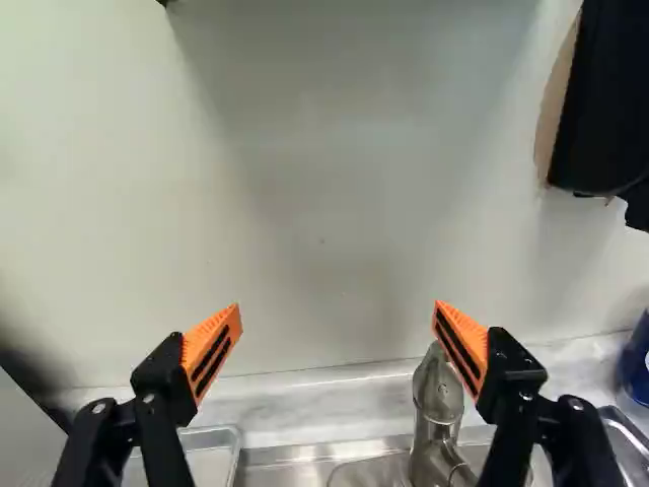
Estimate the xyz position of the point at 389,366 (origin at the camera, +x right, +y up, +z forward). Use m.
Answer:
(0.085, -0.171, 0.362)

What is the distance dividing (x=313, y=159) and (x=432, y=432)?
0.294 m

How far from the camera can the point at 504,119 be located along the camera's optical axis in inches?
8.97

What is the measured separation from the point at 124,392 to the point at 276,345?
25.2cm

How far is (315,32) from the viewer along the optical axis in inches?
7.71

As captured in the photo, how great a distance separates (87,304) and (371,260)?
14.51 inches

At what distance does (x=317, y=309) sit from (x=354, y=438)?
0.217 metres

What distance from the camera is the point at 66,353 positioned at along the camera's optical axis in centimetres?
34.3

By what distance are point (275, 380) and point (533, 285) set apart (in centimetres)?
38.4

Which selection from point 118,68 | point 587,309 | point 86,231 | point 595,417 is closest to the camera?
point 595,417

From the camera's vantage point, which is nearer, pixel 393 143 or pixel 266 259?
pixel 393 143

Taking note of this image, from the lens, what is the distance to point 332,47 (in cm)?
20.0

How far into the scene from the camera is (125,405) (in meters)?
0.106

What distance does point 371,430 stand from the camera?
37.1 centimetres

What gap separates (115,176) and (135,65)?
0.105 m

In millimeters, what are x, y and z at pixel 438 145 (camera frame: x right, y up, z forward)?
(103, 105, 237)

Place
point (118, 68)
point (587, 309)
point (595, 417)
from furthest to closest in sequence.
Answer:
point (587, 309), point (118, 68), point (595, 417)

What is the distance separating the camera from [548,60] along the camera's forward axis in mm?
207

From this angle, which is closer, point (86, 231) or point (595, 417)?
point (595, 417)

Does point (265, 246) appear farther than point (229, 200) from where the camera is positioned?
Yes

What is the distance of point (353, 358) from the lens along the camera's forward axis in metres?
0.363

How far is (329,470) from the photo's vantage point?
329mm

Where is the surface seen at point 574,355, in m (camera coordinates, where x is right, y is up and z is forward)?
(0.354, -0.151, 0.346)
